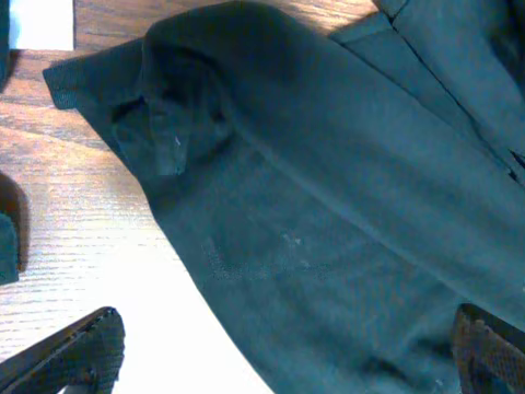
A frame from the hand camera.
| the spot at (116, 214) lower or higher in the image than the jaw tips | higher |
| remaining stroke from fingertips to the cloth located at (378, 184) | 14.3 centimeters |
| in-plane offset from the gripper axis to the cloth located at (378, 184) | right by 6.5 centimeters, down by 2.3 centimeters |
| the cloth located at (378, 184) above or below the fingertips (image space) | above |
